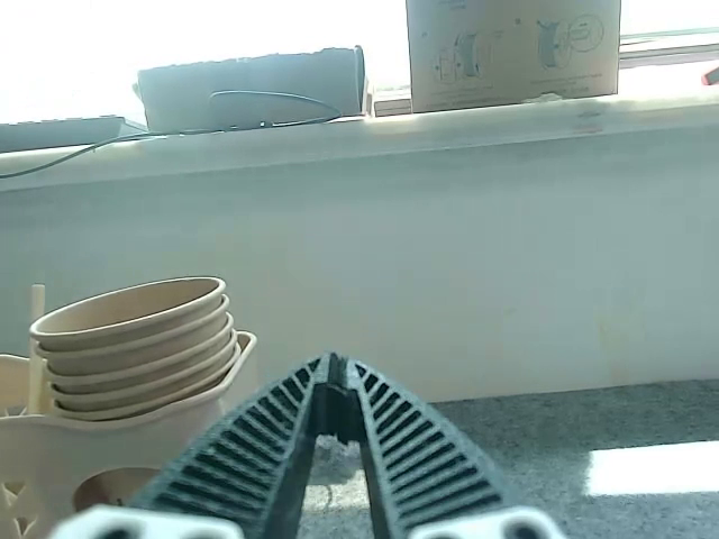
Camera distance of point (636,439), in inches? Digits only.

16.2

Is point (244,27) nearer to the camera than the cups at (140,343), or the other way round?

cups at (140,343)

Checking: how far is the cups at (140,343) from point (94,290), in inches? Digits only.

14.1

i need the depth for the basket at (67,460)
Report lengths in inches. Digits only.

7.5

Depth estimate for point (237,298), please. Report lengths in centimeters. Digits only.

48.9

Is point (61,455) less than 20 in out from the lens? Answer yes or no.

yes

